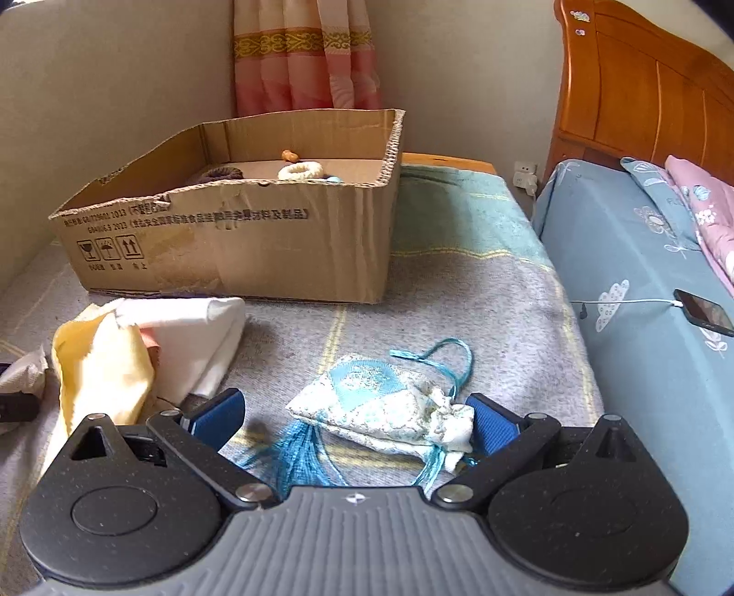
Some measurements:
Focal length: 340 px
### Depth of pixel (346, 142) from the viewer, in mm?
353 millimetres

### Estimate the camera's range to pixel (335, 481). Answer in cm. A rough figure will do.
13 centimetres

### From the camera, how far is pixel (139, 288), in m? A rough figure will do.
0.21 metres

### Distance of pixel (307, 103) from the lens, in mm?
702 millimetres

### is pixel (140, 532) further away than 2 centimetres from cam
yes

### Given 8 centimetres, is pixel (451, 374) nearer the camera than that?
no

